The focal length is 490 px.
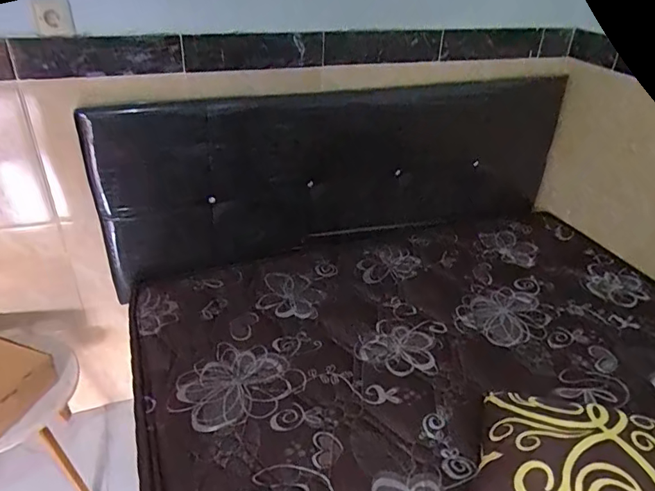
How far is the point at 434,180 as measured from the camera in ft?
5.30

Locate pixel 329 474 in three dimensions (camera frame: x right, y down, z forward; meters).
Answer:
(0.004, 0.452, 0.959)

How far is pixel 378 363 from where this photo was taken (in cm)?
118.8

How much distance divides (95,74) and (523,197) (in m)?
1.37

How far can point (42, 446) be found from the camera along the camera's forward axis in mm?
1402

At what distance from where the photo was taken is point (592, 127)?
59.43 inches

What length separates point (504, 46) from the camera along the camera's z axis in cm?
141.8

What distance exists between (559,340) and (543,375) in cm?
14.3

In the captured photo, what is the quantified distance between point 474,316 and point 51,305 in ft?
3.86

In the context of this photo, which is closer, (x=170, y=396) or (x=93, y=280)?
(x=170, y=396)

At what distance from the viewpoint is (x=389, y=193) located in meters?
1.59

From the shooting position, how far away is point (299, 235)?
1.56 metres

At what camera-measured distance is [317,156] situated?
1432 mm

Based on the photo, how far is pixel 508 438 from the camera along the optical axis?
2.951 feet

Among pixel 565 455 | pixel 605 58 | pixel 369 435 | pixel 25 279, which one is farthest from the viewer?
pixel 605 58

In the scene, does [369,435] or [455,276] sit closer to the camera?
[369,435]

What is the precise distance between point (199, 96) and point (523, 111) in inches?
39.54

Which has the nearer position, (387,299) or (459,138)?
(387,299)

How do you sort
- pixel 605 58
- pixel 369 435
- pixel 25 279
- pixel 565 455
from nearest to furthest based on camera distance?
pixel 565 455
pixel 369 435
pixel 25 279
pixel 605 58

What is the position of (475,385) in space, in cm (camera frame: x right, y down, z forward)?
(34.8, 32.9, 114.1)

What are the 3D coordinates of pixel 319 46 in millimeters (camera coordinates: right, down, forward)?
(-20, -489, 1195)

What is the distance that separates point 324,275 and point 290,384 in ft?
1.31

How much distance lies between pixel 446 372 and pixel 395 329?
0.567ft
